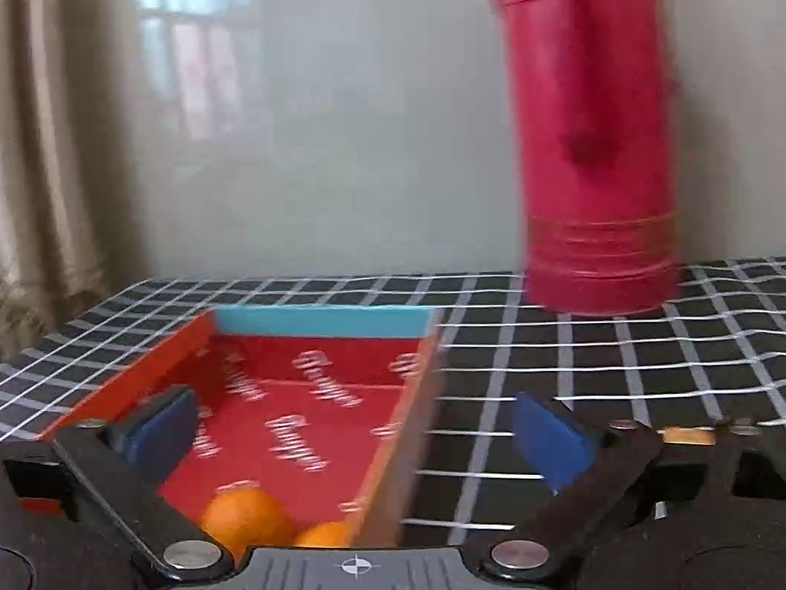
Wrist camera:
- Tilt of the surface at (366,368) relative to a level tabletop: 85°
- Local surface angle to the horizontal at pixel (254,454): 1°
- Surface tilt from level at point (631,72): 90°
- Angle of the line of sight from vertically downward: 70°
